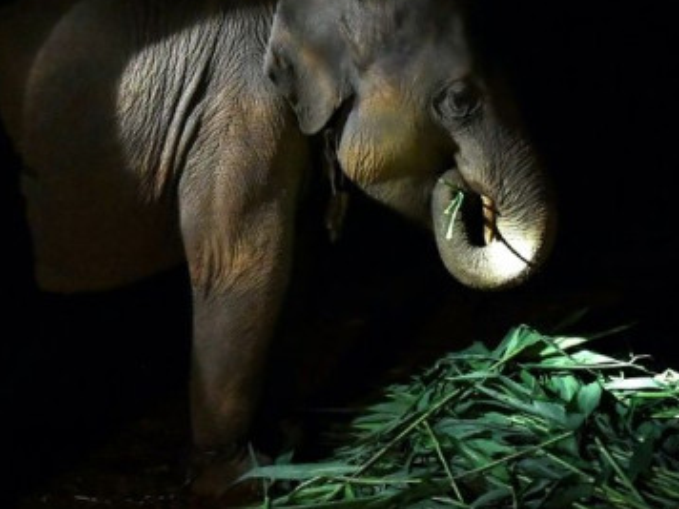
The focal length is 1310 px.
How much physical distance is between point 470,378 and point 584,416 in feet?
1.60

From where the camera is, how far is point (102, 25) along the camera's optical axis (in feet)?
13.6

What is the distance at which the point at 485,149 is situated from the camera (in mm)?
4010

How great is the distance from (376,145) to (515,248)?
0.53m

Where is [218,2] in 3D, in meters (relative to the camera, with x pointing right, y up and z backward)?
(-0.39, 0.82, -4.20)

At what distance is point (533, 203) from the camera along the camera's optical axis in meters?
4.01

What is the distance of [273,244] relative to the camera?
411 cm

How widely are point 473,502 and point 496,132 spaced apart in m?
1.11

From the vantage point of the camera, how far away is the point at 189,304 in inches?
262

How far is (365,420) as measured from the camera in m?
4.59

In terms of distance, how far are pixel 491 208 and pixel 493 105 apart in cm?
33

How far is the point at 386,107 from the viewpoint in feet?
13.3

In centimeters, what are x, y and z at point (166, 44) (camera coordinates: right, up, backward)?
(-55, 67, -416)

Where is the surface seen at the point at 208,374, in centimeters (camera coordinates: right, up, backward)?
(-42, -39, -422)

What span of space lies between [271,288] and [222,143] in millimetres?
486

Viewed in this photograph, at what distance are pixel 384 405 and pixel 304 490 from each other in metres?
0.66

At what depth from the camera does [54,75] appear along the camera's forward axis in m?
4.09

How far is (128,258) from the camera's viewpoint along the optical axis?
14.4ft
